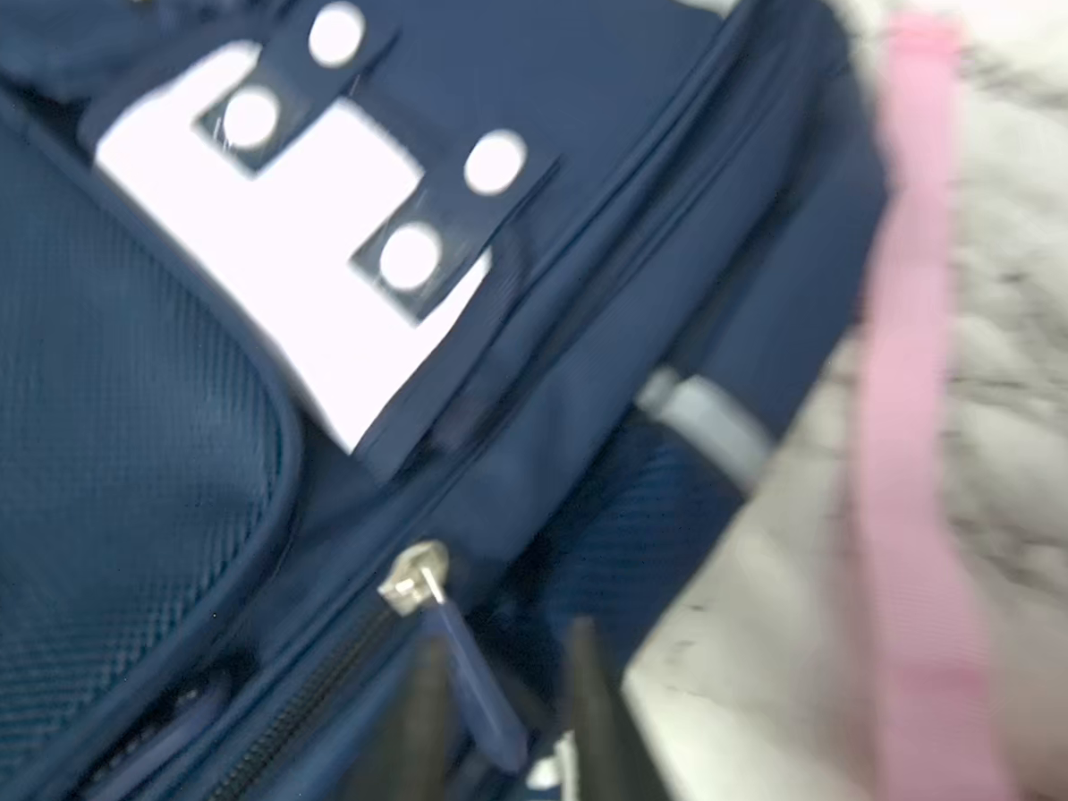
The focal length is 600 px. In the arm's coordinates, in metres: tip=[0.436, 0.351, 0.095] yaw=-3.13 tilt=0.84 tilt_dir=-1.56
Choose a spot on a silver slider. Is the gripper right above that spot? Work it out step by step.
Silver slider: at (418, 578)
Going straight down, the gripper lands at: (519, 653)
Error right in the image ≈ -0.022 m
Error up in the image ≈ 0.015 m
Image right, in the arm's axes = (cos(yaw), sin(yaw)) = (cos(-3.13), sin(-3.13)) = (-1.000, -0.012)
Image up, in the arm's axes = (-sin(yaw), cos(yaw)) = (0.012, -1.000)
Move = error right × image right + error up × image up = -0.022 × (-1.000, -0.012) + 0.015 × (0.012, -1.000) = (0.022, -0.015) m
New position = tip + move = (0.436, 0.351) + (0.022, -0.015) = (0.458, 0.336) m
Distance to move = √(0.022² + (-0.015)²) = 0.027 m
Lined up (within 0.02 m)? 0.027 ≥ 0.02, so no
